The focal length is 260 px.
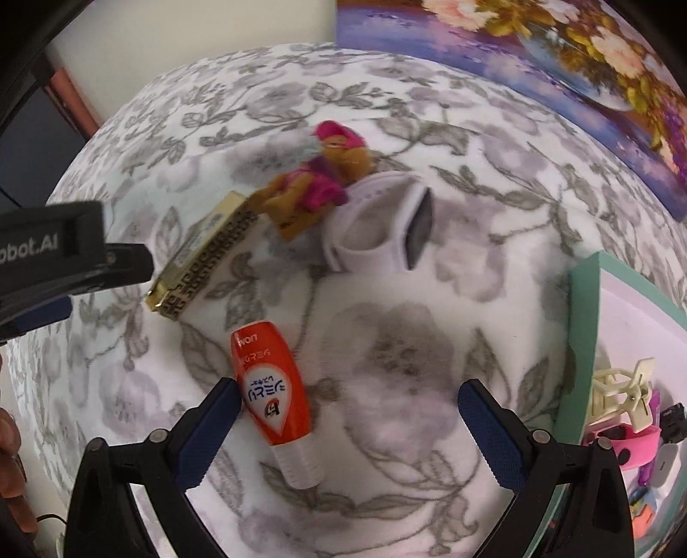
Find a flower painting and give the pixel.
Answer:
[557, 52]

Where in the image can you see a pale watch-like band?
(378,223)

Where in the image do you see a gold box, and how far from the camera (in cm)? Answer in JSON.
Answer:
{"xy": [202, 257], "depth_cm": 12.5}

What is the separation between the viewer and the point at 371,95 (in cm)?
18.2

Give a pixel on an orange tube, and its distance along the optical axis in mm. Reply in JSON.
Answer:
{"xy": [271, 386], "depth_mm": 101}

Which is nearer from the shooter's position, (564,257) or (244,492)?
(244,492)

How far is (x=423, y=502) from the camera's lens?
97 mm

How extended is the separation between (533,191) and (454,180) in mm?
63

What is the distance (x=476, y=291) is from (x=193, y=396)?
0.160 m

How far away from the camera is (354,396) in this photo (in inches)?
4.53

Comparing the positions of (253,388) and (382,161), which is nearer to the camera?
(253,388)

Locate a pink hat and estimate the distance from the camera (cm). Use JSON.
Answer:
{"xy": [331, 131], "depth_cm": 12.4}

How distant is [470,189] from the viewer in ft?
0.472

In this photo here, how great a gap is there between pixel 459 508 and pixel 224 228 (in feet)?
0.632

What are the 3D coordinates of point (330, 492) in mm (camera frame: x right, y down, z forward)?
(-8, 90, 101)

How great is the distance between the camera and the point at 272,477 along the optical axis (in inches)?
4.12

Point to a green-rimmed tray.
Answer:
(579, 344)

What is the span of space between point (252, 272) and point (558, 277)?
0.595ft

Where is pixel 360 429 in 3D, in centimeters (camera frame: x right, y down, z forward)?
(0.6, 5.8, 11.0)

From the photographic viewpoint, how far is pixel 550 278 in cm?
12.4

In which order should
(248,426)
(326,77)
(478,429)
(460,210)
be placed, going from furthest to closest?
(326,77)
(460,210)
(248,426)
(478,429)

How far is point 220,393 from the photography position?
94mm

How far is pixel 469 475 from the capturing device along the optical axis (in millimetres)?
99
